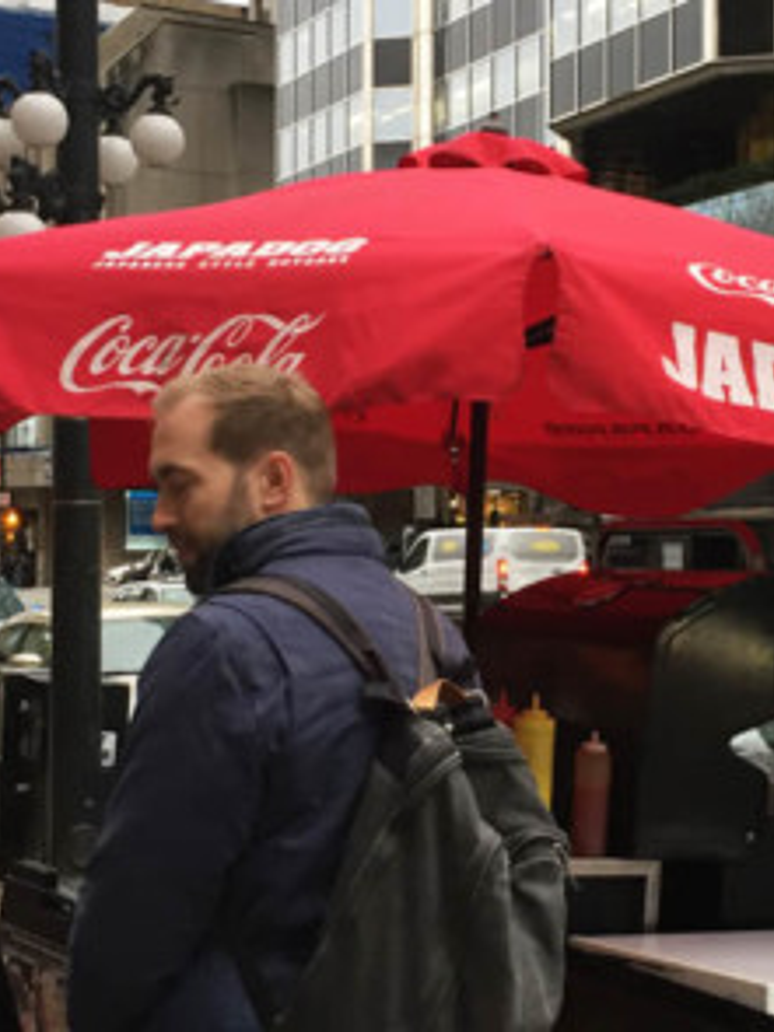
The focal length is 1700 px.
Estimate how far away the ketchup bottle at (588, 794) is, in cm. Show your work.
Endpoints: (595, 731), (586, 857)
Physical size ~ 29.1 cm
Apparent size = sqrt((595 - 586)**2 + (857 - 731)**2) = 126 px
Distance = focal length * physical size / apparent size = 1700 * 29.1 / 126 = 392.6 cm
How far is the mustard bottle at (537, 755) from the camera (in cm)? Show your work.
Endpoints: (514, 716), (551, 803)
Physical size ~ 22.3 cm
Apparent size = sqrt((551 - 514)**2 + (803 - 716)**2) = 95 px
Distance = focal length * physical size / apparent size = 1700 * 22.3 / 95 = 399.1 cm
